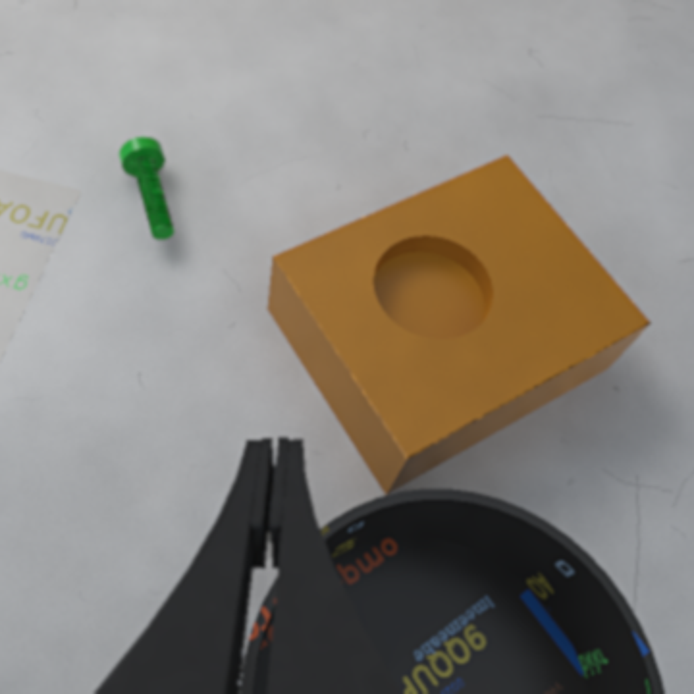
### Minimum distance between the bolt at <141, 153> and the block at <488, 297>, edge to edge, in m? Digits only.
0.039

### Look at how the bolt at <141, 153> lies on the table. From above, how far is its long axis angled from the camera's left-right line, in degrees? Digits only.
71

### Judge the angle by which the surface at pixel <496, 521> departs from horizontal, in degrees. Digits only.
90

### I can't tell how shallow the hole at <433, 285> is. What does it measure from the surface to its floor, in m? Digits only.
0.009

